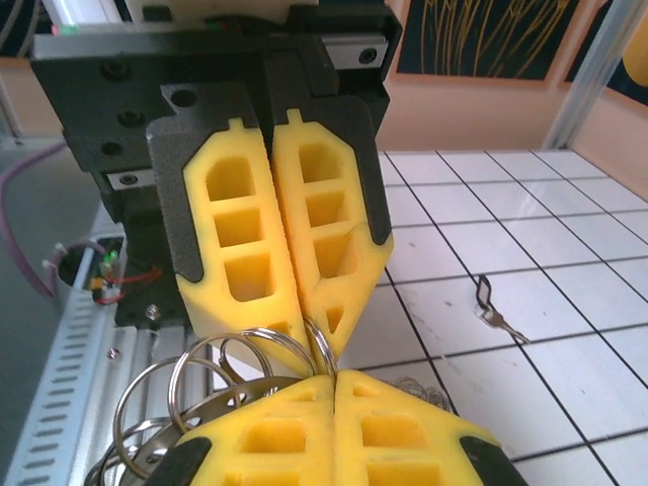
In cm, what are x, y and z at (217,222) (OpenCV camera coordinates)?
(-2.4, -0.6, 9.1)

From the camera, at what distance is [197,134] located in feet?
0.30

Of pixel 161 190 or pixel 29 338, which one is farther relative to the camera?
pixel 29 338

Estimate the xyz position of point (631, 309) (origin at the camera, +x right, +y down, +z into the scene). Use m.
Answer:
(0.356, 0.072, 0.458)

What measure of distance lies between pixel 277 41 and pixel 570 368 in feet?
1.36

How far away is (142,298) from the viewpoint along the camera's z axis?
39.0cm

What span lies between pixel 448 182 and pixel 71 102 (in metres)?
0.60

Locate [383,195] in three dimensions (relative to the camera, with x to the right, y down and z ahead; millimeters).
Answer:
(15, -13, 101)

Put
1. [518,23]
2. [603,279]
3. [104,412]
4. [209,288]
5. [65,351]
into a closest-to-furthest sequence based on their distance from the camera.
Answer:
[209,288] < [104,412] < [65,351] < [603,279] < [518,23]

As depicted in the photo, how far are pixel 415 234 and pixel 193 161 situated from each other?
18.14 inches

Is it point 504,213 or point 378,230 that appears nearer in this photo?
point 378,230

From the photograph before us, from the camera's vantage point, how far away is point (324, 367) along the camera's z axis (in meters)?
0.09

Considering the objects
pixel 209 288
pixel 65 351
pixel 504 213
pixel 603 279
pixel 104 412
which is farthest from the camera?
pixel 504 213

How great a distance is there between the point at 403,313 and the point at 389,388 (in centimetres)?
34.8

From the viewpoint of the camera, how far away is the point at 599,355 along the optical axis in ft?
1.32

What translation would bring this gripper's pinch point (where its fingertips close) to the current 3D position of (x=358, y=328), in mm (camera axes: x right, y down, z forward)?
(33, 46, 305)

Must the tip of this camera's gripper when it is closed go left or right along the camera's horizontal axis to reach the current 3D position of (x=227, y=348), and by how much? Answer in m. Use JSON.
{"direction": "left", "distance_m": 0.026}

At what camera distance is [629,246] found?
21.79 inches

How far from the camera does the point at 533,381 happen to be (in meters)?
0.37

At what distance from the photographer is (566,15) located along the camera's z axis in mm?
687

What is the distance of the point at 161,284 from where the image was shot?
1.329 feet

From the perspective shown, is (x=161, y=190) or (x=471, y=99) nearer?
(x=161, y=190)

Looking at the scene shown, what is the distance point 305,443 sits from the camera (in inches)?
2.52

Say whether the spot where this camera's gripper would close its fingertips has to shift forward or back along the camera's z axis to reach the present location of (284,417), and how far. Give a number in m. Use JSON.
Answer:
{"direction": "back", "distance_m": 0.023}

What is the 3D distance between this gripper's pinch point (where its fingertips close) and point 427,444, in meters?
0.03

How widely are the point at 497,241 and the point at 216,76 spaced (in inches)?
19.75

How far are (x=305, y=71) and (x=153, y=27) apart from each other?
3.9cm
